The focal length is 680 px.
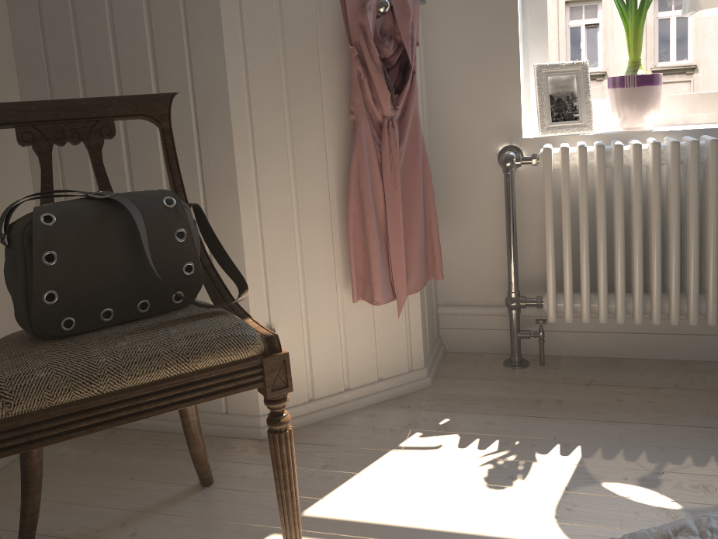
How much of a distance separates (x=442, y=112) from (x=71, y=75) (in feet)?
3.56

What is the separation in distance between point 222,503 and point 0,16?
1.32 m

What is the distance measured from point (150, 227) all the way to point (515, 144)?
1.27 metres

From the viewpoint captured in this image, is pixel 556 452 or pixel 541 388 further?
pixel 541 388

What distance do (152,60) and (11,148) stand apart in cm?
45

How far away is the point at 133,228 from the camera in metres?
1.19

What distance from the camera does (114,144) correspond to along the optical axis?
68.5 inches

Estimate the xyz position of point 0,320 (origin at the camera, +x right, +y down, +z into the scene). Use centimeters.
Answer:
(-91, 13, 175)

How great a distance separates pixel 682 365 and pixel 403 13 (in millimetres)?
1316

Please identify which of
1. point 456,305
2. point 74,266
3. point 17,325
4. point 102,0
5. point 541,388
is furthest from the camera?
point 456,305

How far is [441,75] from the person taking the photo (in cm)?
210

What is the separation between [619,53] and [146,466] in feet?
6.10

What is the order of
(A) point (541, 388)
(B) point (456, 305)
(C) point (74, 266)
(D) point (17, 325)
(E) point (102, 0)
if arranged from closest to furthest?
(C) point (74, 266) < (E) point (102, 0) < (D) point (17, 325) < (A) point (541, 388) < (B) point (456, 305)

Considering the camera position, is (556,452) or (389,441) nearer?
(556,452)

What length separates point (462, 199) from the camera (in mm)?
2183

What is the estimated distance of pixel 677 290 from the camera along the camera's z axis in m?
1.92

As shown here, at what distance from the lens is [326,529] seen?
143 centimetres

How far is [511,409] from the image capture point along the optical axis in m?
1.88

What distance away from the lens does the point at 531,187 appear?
2114mm

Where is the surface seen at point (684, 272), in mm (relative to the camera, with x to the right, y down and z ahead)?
(936, 7, 1983)

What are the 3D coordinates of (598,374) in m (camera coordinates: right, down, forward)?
(0.70, 0.31, 2.05)

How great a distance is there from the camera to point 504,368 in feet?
7.04

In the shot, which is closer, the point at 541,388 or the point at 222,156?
the point at 222,156
